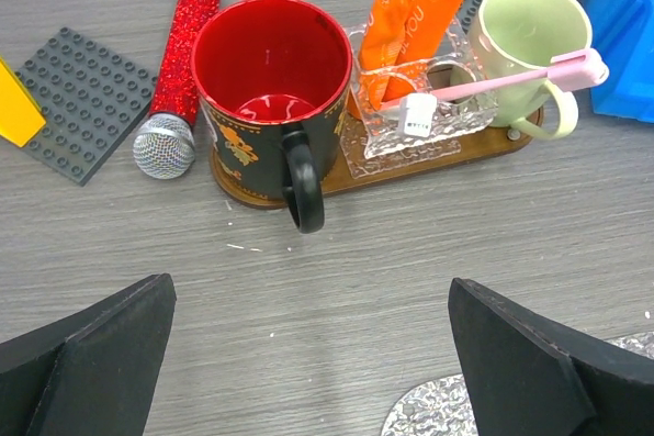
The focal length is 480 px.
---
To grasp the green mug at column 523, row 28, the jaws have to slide right.
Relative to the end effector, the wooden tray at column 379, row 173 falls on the right.
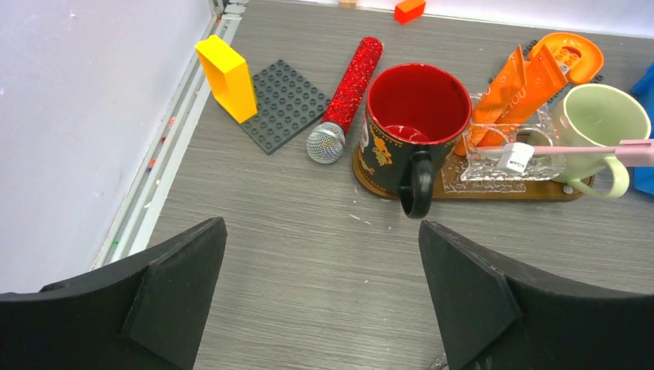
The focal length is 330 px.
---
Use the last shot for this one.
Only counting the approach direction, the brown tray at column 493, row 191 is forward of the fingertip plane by 6.8 in.
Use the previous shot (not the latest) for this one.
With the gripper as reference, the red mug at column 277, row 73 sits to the left.
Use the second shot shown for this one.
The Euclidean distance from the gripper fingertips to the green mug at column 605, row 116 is 16.3 in.
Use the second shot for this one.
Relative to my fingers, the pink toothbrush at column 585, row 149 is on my right.
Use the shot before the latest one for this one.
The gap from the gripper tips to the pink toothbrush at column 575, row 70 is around 8.8 in.
